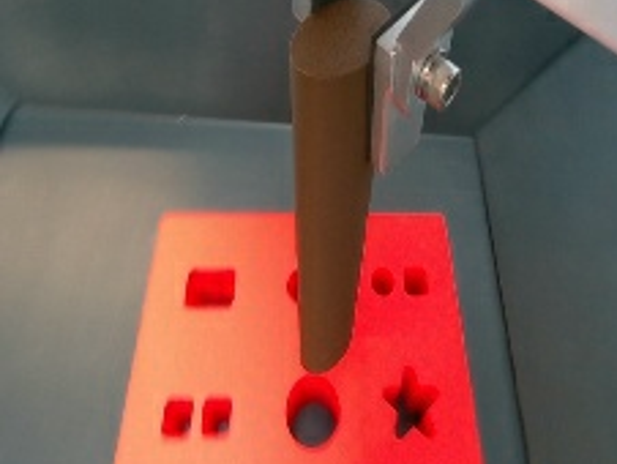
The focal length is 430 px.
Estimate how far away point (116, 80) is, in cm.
42.6
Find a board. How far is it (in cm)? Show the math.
Pixel: (247, 367)
Edges: (132, 379), (468, 379)
Span in the image = 468 - 132 = 336 px
Real span ≈ 22.6 cm
Depth = focal length * real span / span in the image = 430 * 22.6 / 336 = 28.9 cm
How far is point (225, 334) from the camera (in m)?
0.30
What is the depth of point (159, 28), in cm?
39.9
